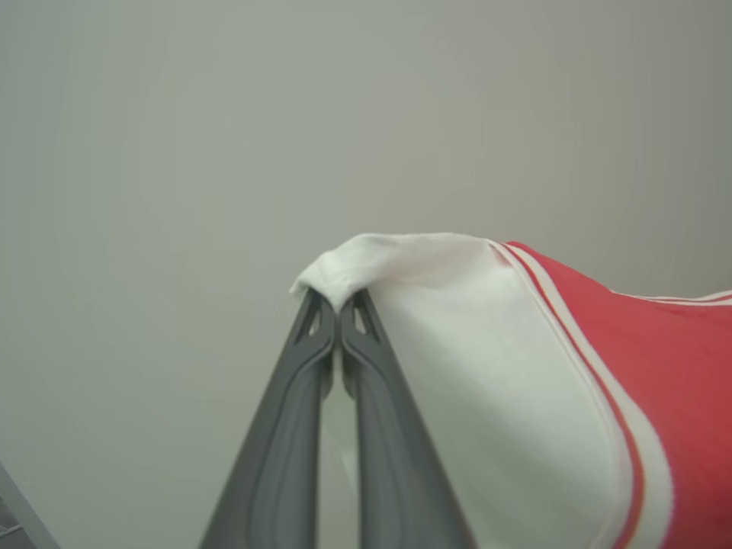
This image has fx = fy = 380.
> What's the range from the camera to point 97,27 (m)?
I'd estimate 0.305 m.
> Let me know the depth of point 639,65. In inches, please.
Somewhere near 17.6 in.
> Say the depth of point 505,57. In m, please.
Looks like 0.409 m.
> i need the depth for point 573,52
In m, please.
Looks like 0.428 m.
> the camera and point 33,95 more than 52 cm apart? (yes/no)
No
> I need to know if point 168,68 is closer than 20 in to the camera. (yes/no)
Yes
